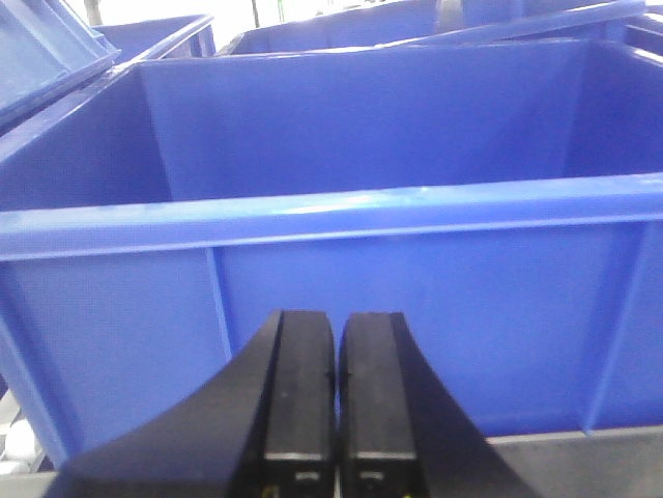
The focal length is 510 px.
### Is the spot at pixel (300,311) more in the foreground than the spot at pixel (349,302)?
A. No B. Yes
B. Yes

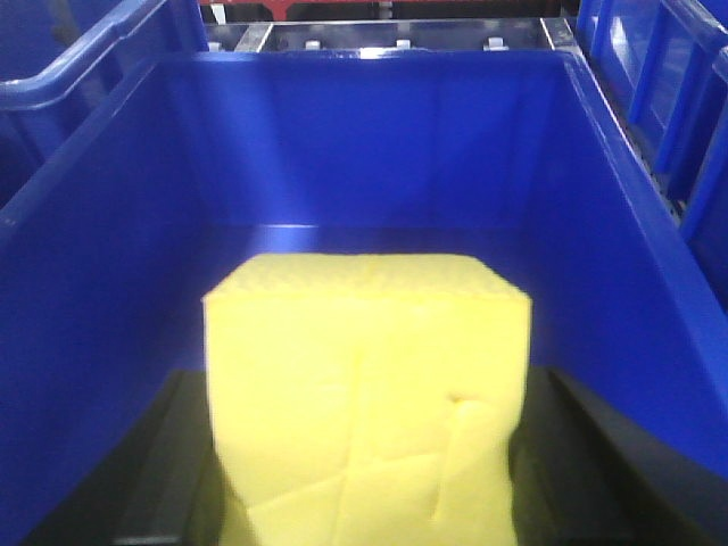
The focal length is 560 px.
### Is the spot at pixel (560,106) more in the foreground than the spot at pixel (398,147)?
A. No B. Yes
B. Yes

